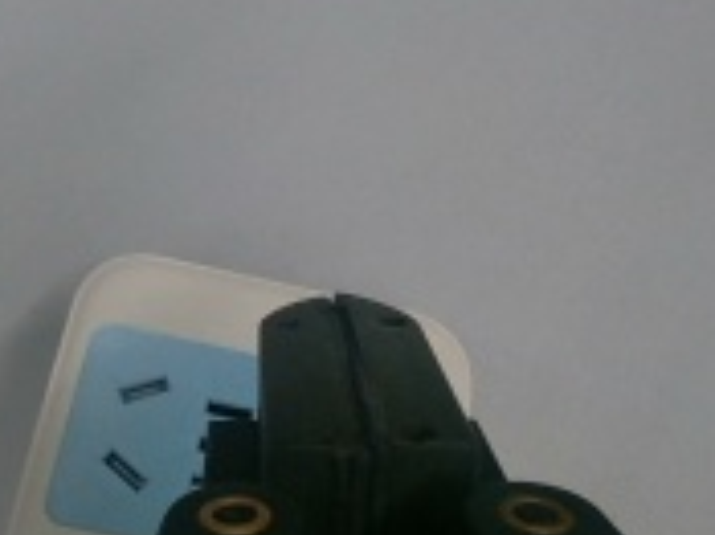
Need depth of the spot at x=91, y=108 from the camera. approx. 19.6 centimetres
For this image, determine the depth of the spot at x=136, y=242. approx. 18.5 centimetres
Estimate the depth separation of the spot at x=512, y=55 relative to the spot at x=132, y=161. approx. 3.8 centimetres
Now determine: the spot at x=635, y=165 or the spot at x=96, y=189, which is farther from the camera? the spot at x=635, y=165
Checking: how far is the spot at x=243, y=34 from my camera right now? approx. 21.5 centimetres
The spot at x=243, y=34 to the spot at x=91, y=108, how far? approx. 4.2 centimetres
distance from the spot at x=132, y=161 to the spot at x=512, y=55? approx. 10.0 centimetres
